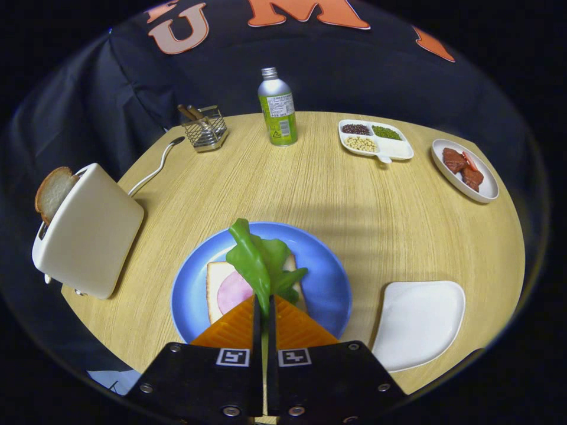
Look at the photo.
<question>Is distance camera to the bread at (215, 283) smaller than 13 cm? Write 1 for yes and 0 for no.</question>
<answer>0</answer>
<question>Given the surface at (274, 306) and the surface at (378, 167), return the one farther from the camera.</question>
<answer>The surface at (378, 167).</answer>
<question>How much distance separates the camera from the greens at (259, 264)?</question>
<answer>Around 14.5 cm.</answer>
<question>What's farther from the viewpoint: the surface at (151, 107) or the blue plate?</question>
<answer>The surface at (151, 107).</answer>
